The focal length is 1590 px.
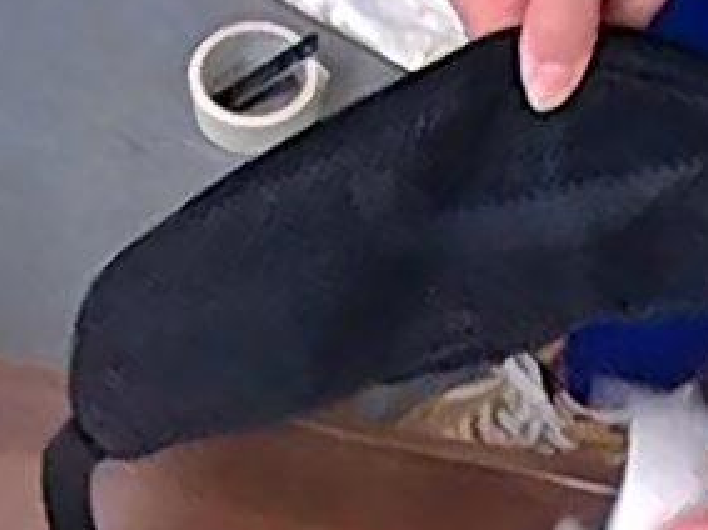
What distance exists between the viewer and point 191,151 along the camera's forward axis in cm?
114.8

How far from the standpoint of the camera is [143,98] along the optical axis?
1.136 meters

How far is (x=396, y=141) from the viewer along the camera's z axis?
0.474 metres

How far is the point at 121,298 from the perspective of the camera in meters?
0.521

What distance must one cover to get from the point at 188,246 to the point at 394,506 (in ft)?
1.010

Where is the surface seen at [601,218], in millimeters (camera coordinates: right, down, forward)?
(78, -15, 511)

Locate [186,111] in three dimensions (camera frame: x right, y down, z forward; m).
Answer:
(-0.122, -0.112, 1.148)

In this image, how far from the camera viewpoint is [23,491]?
769 millimetres

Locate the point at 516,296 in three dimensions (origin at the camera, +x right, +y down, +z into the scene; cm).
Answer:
(5.1, 1.0, 51.3)

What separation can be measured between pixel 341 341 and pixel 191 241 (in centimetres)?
5.7

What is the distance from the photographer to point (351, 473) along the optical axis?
2.566 feet

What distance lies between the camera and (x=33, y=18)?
1192 mm

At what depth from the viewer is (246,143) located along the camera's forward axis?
3.773 feet

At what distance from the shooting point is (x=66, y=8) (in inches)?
46.92
